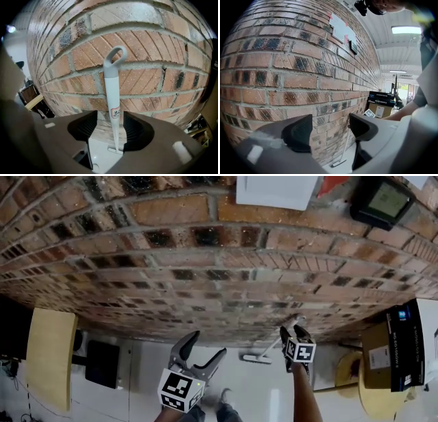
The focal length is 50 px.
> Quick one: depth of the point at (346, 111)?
Around 34.0 cm
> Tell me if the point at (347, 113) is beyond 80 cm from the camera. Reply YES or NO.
NO
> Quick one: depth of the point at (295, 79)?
Around 14.8 cm
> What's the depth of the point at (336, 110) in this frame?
Around 27.7 cm
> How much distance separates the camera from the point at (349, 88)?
Around 32.1 cm
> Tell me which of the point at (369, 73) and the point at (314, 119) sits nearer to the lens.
The point at (314, 119)
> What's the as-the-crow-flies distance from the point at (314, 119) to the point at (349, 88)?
Around 26.1 cm
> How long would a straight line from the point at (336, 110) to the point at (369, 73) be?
Around 64.8 cm
